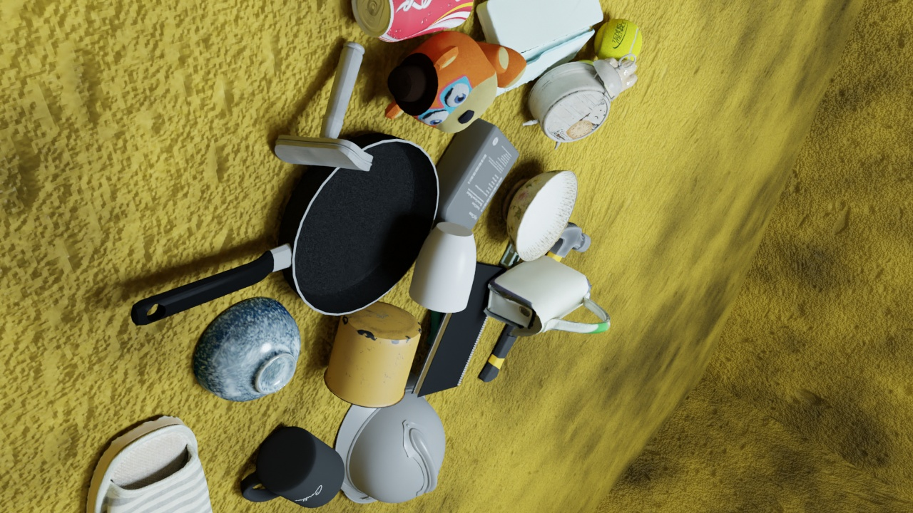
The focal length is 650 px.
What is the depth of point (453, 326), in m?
0.973
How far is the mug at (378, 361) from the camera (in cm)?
79.2
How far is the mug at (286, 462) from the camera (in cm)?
79.9
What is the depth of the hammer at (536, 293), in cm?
115.5
